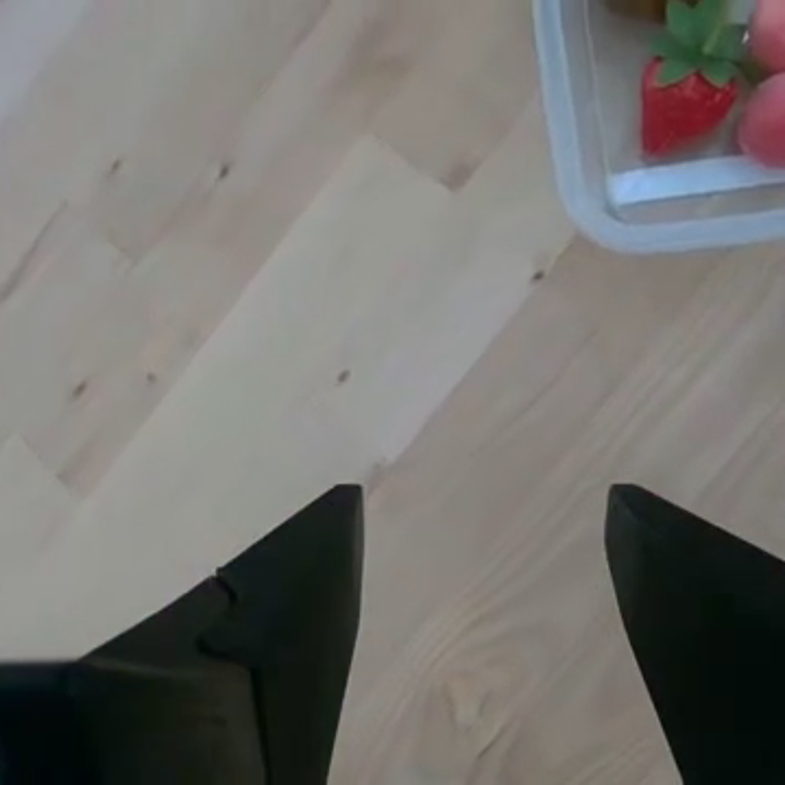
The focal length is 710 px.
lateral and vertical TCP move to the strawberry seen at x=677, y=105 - Right: 0.073 meters; up: 0.067 meters.
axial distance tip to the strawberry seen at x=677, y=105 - 0.158 meters.
